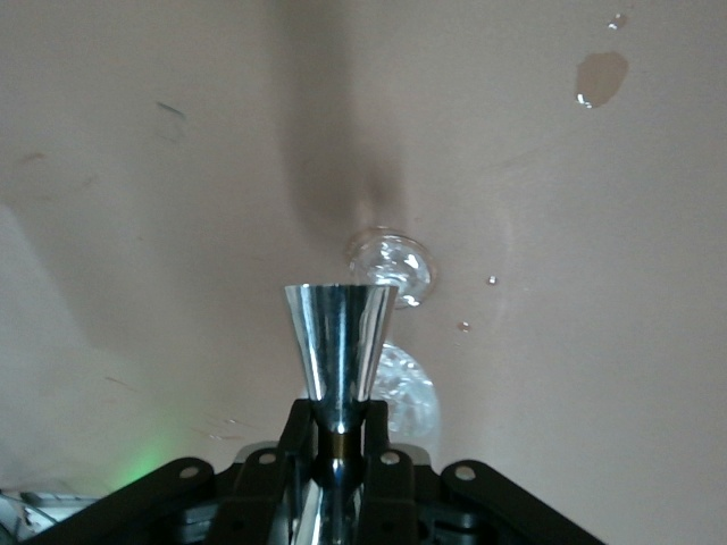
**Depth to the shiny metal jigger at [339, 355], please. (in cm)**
13.3 centimeters

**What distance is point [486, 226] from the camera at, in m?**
0.317 meters

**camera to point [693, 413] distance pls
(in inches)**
15.5 inches

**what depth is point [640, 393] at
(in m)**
0.389 meters

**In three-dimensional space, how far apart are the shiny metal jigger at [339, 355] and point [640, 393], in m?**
0.368 meters

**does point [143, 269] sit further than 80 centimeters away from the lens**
No

